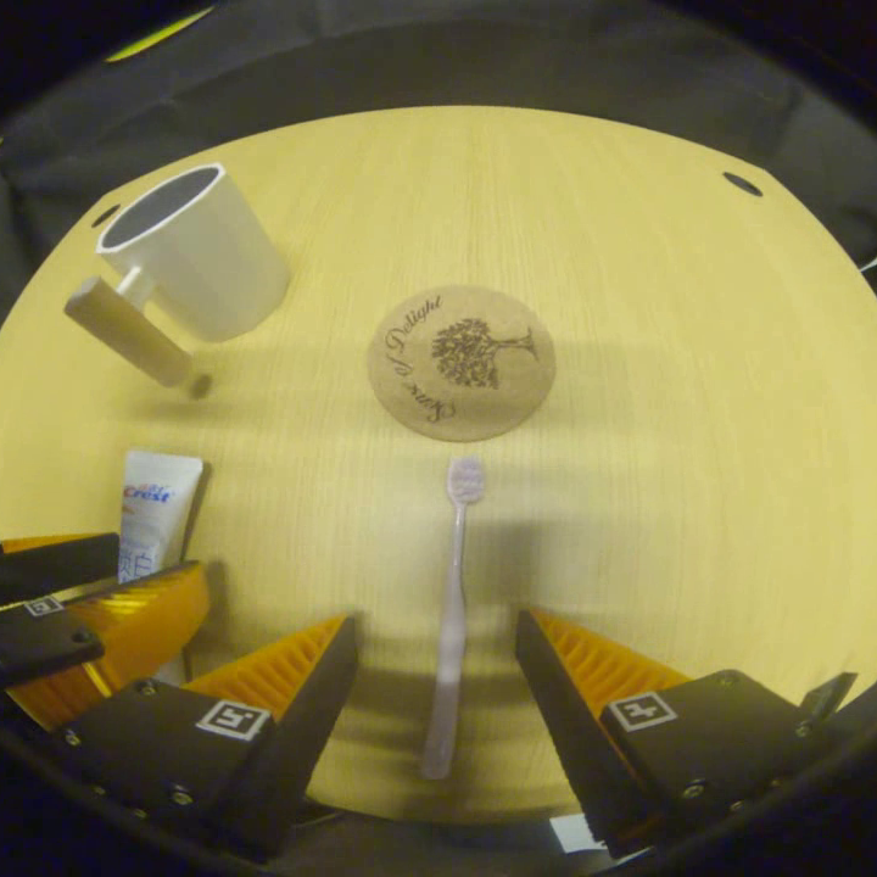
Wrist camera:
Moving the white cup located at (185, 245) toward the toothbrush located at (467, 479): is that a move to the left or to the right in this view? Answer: Right
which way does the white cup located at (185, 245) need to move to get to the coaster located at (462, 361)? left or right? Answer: Right
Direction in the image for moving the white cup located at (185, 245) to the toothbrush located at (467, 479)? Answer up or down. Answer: Down
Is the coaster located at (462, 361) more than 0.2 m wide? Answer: No
